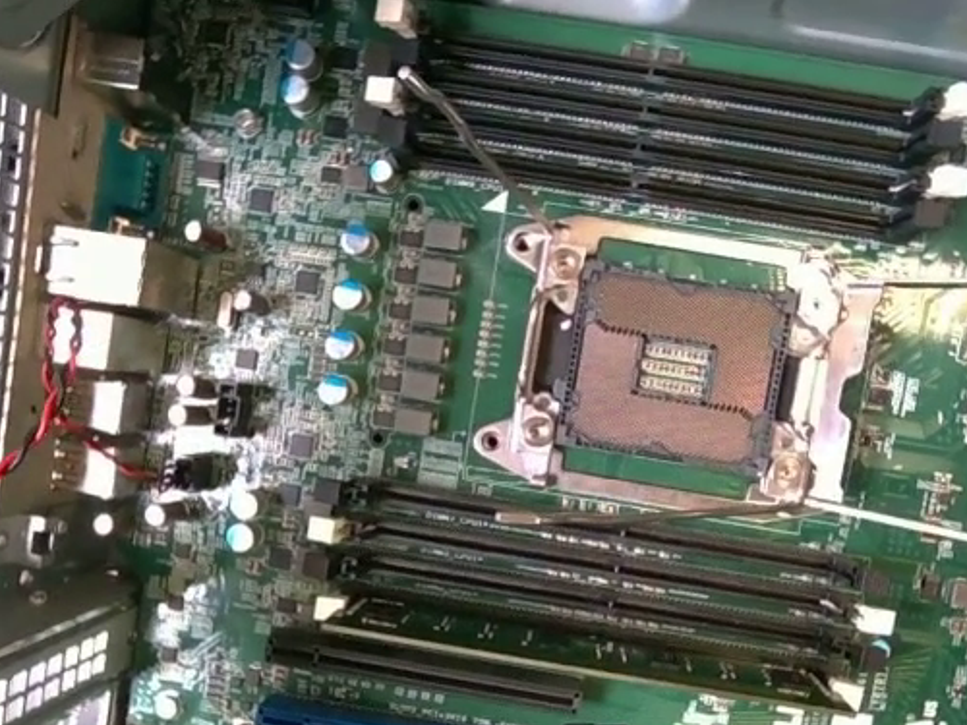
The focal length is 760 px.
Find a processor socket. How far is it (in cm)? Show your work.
Position in the image: (675, 362)
Edge pixels: (575, 352), (780, 384)
Span in pixels = sqrt((780 - 575)**2 + (384 - 352)**2) = 207 px
Physical span ~ 5.7 cm
Depth = focal length * physical span / span in pixels = 760 * 5.7 / 207 = 20.9 cm
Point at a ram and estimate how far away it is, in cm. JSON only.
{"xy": [598, 640], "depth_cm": 21.0}
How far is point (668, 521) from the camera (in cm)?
21.6
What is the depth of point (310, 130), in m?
0.214
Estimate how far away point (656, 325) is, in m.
0.212
